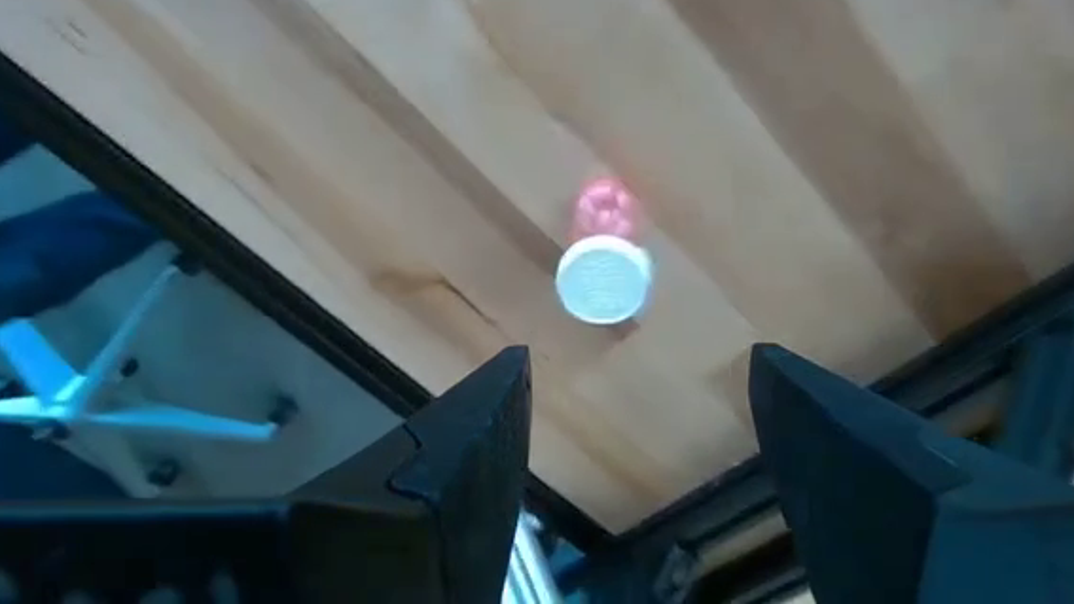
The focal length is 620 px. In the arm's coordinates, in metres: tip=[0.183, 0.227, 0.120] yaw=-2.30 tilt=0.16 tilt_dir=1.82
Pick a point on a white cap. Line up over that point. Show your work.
White cap: at (603, 279)
Going straight down, the gripper lands at: (655, 142)
Offset right in the picture ≈ -0.014 m
Offset up in the picture ≈ -0.023 m
Picture right, in the arm's axes = (cos(yaw), sin(yaw)) = (cos(-2.30), sin(-2.30)) = (-0.666, -0.746)
Picture up, in the arm's axes = (-sin(yaw), cos(yaw)) = (0.746, -0.666)
Move = offset right × picture right + offset up × picture up = -0.014 × (-0.666, -0.746) + (-0.023) × (0.746, -0.666) = (-0.008, 0.026) m
Goal = tip + move = (0.183, 0.227) + (-0.008, 0.026) = (0.175, 0.253) m
Distance to move = √((-0.008)² + 0.026²) = 0.027 m
Lined up already (within 0.02 m)? 0.027 ≥ 0.02, so no
